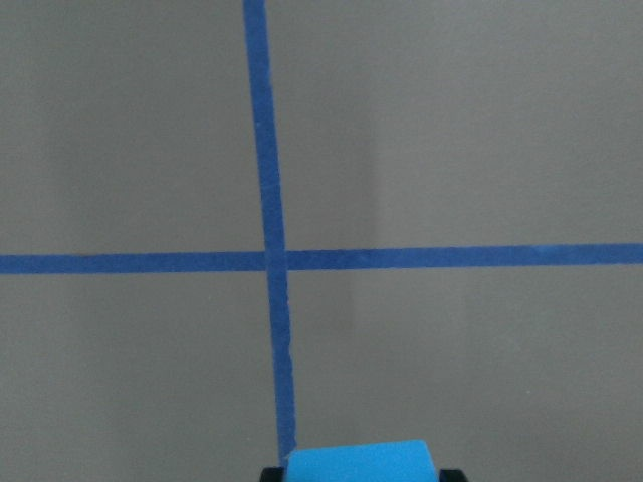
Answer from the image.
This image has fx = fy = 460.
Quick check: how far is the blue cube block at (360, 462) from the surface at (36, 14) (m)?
0.235m.
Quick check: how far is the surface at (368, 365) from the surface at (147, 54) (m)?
0.181m.
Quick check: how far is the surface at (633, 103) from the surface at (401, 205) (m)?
0.110m.
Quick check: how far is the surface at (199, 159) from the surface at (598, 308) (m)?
0.202m.
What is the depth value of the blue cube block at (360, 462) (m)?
0.149m.
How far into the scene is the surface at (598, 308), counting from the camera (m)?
0.220m.
